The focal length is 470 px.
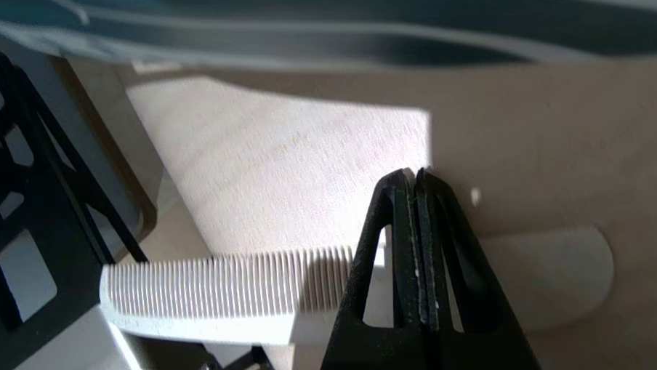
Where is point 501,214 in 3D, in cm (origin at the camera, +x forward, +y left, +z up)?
(11.2, -4.3, -0.7)

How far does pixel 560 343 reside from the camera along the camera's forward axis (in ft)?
0.348

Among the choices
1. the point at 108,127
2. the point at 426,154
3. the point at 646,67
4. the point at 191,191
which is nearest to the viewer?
the point at 646,67

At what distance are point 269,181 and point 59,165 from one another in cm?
25.1

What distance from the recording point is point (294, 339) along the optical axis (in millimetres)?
145

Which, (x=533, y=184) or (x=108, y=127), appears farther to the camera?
(x=108, y=127)

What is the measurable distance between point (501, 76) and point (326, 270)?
0.071 meters

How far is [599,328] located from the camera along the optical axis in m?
0.102

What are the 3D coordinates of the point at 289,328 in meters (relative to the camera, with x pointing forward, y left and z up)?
(0.145, 0.012, -0.044)

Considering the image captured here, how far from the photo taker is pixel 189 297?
0.507 ft

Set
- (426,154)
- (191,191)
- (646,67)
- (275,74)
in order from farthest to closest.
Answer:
1. (191,191)
2. (275,74)
3. (426,154)
4. (646,67)

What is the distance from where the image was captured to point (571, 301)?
105 mm

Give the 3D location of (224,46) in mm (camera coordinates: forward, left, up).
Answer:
(150, 32, 43)

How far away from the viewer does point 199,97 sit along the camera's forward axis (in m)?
0.158

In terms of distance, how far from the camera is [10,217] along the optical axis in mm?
347

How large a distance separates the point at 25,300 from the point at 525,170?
35.8cm

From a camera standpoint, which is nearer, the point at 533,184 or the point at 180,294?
the point at 533,184

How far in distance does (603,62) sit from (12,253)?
1.253 ft

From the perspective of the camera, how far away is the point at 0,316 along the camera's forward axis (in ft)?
1.134

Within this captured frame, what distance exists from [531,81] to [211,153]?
0.328 feet

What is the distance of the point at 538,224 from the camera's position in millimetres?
108

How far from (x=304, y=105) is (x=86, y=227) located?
0.803 ft
